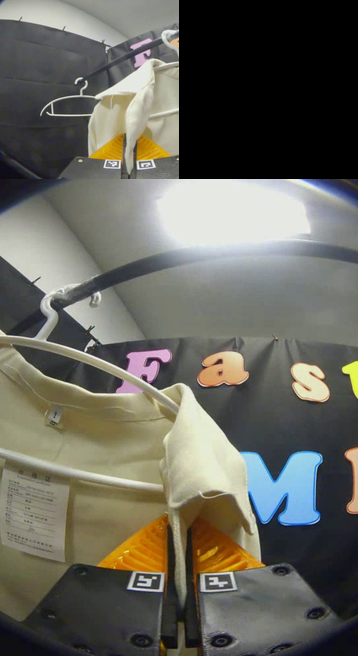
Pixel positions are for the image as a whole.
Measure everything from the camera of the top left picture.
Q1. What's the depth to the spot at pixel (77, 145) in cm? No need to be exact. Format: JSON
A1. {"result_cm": 87}

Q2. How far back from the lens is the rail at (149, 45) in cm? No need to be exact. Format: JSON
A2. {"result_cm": 21}

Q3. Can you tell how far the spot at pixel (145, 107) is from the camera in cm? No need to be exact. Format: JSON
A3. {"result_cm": 12}

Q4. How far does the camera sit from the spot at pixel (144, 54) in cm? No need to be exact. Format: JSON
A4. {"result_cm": 99}

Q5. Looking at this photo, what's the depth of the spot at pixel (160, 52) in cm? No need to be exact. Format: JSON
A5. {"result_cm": 84}

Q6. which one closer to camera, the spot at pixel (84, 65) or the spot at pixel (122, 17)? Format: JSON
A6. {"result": "spot at pixel (84, 65)"}

